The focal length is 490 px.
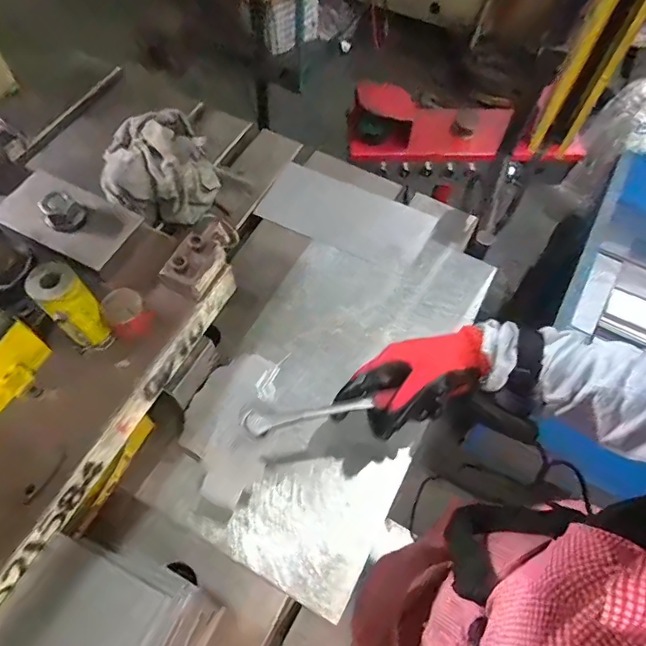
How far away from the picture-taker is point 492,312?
6.164ft

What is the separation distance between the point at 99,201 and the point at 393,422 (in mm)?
405

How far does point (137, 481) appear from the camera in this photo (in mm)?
546

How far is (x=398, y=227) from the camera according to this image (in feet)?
2.439

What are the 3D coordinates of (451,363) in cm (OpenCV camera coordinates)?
(12.3, 3.8, 46.2)

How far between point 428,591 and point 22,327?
18.35 inches

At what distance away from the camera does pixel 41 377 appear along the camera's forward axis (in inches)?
18.51

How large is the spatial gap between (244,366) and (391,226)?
31.3cm

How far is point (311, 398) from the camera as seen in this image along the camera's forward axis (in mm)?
621

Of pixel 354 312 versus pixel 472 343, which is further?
pixel 354 312

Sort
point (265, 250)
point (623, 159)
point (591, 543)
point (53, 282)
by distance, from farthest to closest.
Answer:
point (623, 159) > point (265, 250) > point (53, 282) > point (591, 543)

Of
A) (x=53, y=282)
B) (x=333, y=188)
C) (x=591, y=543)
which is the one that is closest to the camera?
(x=591, y=543)

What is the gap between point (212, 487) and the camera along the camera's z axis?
0.487 meters

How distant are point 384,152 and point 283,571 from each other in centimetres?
97.2

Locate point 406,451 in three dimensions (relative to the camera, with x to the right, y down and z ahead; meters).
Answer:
(0.100, 0.154, 0.581)

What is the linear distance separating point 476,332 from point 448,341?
1.14 inches

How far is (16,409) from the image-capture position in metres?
0.457

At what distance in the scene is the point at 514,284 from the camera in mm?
2018

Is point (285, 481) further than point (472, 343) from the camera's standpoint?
Yes

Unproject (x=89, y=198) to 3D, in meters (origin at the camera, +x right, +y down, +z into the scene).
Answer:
(-0.264, -0.141, 0.550)

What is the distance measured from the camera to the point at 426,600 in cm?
48.3

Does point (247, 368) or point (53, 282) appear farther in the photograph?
point (247, 368)

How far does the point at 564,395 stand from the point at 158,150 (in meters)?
0.625
